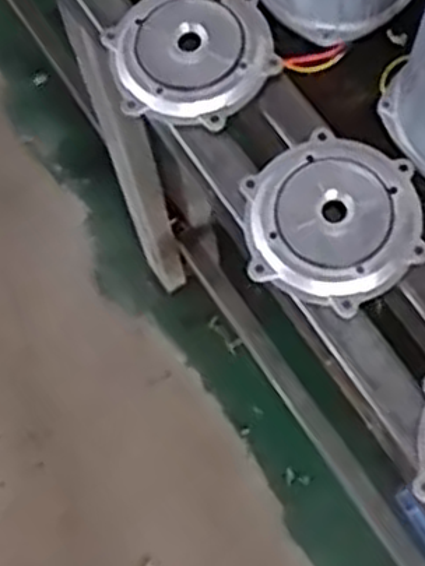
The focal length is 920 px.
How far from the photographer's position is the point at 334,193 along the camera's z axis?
65.1cm

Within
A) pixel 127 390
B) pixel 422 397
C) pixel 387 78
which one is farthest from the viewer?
pixel 127 390

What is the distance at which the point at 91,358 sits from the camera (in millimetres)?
1502

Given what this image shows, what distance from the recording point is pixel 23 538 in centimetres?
141.8

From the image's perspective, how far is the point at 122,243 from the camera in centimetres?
155.1

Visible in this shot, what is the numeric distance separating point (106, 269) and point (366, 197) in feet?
3.076

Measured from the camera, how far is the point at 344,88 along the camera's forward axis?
0.714 m

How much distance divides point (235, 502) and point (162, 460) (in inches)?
4.93

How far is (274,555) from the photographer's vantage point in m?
1.399

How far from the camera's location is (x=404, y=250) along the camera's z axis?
0.648 meters

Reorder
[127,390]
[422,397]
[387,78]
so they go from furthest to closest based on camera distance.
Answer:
[127,390]
[387,78]
[422,397]

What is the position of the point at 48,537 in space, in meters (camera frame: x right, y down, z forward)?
(-0.229, 0.357, 1.410)

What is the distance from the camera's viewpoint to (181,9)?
72.3 cm

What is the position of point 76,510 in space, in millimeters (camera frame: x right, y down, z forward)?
(-193, 325, 1423)

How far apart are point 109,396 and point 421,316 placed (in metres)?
0.901

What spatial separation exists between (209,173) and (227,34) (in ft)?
0.389

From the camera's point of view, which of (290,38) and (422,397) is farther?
(290,38)

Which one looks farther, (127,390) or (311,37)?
(127,390)

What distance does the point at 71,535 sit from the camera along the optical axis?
1.410 meters

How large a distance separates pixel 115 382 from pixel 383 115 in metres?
0.889

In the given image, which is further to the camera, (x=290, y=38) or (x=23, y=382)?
(x=23, y=382)

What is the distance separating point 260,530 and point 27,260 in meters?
0.566

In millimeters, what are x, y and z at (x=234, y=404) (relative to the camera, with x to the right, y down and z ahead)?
(36, 185, 1460)
